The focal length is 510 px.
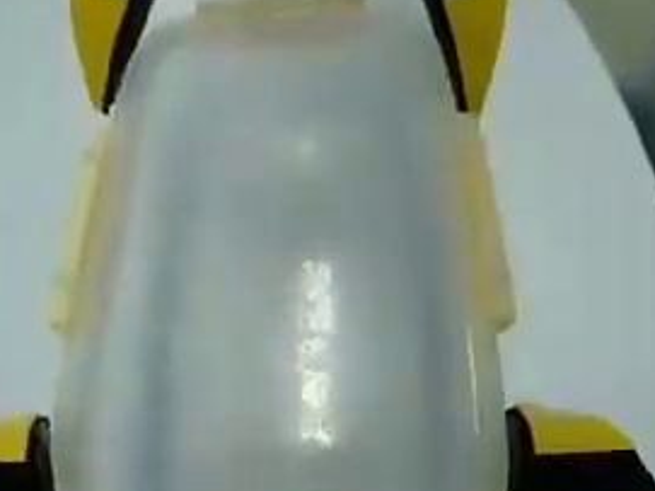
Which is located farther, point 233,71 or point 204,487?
point 233,71

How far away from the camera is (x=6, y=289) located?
0.657ft

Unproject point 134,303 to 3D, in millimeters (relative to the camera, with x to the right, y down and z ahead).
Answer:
(-69, 22, 177)

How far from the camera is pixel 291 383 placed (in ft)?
0.543

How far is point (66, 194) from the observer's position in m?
0.221

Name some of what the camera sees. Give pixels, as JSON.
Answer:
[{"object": "clear plastic food container", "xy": [288, 298]}]

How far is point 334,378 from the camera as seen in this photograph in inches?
6.54

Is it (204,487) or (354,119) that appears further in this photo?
(354,119)

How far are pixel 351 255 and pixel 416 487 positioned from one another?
0.084 meters

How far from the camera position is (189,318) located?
175 millimetres

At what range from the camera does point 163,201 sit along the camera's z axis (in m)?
0.192

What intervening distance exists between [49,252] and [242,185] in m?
0.097

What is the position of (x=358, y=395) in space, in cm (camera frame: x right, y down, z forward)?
(1.1, 4.9, 16.3)

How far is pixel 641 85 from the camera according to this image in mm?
237

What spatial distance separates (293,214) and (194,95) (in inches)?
2.80

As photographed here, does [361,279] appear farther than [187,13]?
No

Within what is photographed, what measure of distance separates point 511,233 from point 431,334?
6.6 cm

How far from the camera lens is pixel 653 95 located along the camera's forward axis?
0.762ft
